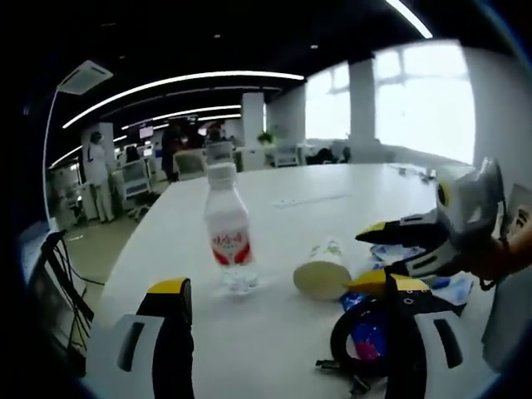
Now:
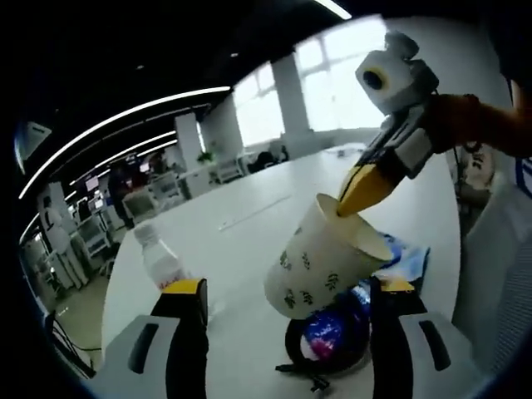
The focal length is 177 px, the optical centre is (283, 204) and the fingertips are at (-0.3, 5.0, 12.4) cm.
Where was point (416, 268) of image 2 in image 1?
[461, 296]
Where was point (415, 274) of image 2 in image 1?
[459, 301]
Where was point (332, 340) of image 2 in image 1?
[376, 343]
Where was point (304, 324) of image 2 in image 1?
[353, 323]
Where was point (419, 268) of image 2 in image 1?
[463, 297]
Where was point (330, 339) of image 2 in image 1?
[374, 342]
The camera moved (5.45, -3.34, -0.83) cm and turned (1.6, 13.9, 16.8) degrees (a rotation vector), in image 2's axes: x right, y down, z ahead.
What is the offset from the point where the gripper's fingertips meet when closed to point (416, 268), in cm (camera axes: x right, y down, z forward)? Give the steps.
Match in image 1: (461, 296)
Lens distortion: too large to triangulate
Depth ~ 19.6 cm
Right of the camera ~ 19.6 cm
Down from the camera ~ 9.4 cm
Offset = (right, down, depth) - fingertips = (19.6, 9.4, 19.6) - (-0.3, 5.0, 12.4) = (19.9, 4.4, 7.2) cm
Between the fingers? no
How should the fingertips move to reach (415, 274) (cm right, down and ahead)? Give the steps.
Match in image 1: (459, 301)
Lens distortion: too large to triangulate
Depth ~ 18.6 cm
Right of the camera ~ 18.7 cm
Down from the camera ~ 10.0 cm
Offset = (right, down, depth) - fingertips = (18.7, 10.0, 18.6) - (-0.3, 5.0, 12.4) = (19.0, 5.0, 6.2) cm
Between the fingers? no
